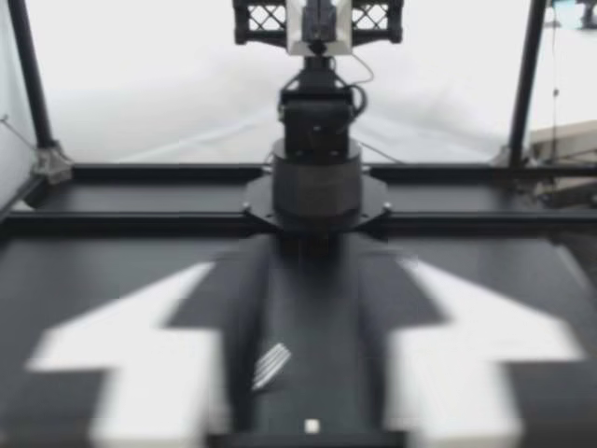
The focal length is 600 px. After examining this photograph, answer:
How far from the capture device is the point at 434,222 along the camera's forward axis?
2.634 feet

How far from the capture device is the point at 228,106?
3.356 feet

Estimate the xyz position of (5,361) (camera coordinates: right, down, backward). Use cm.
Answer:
(-29.6, 13.4, -56.2)

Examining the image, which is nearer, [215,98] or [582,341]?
[582,341]

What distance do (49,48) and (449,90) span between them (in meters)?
0.66

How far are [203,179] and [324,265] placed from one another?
0.32m

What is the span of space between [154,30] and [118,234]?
367 mm

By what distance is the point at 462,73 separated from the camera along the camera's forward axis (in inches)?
38.43

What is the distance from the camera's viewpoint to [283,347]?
0.58 m

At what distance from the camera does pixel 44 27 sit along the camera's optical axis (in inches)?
37.02

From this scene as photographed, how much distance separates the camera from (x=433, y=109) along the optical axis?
3.386 feet

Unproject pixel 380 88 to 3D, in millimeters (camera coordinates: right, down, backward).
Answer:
(111, -234, -1050)

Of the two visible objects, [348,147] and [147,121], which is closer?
[348,147]

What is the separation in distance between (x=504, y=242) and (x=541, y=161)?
0.26 m

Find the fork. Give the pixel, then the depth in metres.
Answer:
(271,365), 0.559 metres

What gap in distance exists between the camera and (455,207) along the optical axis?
85.5 centimetres

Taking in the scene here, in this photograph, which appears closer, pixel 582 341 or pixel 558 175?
pixel 582 341

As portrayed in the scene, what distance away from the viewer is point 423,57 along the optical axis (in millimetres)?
989
